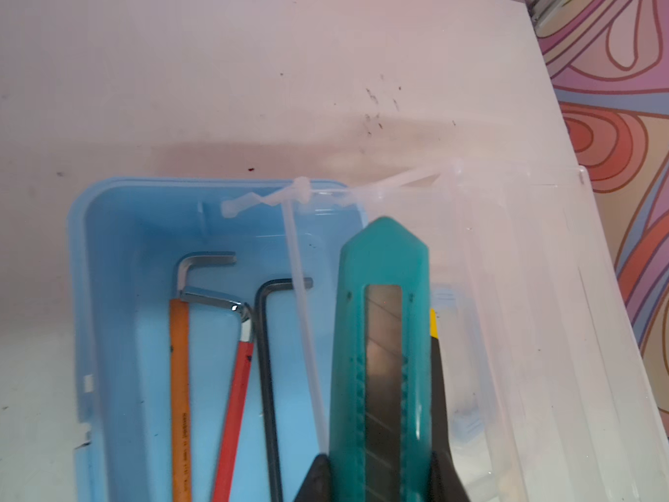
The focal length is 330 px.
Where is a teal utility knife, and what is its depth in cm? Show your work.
Pixel: (381, 374)
Edge pixels: (330, 401), (430, 403)
Size in the image = √((430 - 330)² + (403 - 401)²) = 100 px
True size ≈ 2.4 cm
Distance from the camera = focal length · true size / size in the image = 330 · 2.4 / 100 = 7.9 cm
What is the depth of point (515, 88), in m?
0.43
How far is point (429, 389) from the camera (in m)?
0.08
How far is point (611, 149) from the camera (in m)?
0.48
